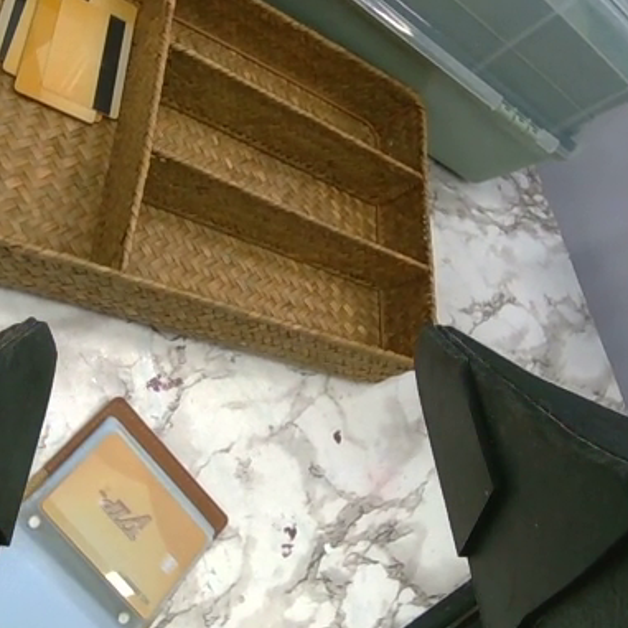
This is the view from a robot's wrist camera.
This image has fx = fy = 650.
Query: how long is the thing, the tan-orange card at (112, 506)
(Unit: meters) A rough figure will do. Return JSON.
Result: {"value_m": 0.09}
